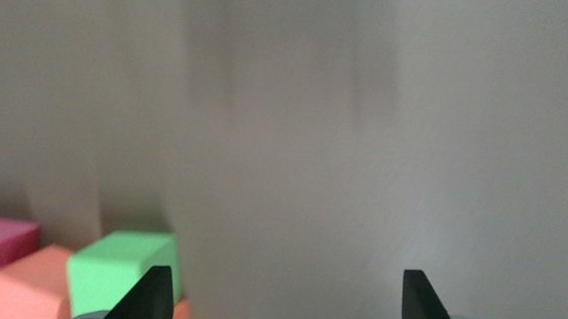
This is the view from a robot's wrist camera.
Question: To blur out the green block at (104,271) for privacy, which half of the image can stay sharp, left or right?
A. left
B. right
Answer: B

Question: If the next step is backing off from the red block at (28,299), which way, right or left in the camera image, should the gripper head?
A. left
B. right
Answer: B

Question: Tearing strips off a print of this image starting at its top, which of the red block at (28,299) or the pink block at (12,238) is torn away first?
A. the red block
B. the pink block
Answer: B

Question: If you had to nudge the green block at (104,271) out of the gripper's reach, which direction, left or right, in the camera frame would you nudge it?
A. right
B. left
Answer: B

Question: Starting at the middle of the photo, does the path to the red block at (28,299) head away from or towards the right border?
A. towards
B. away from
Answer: B

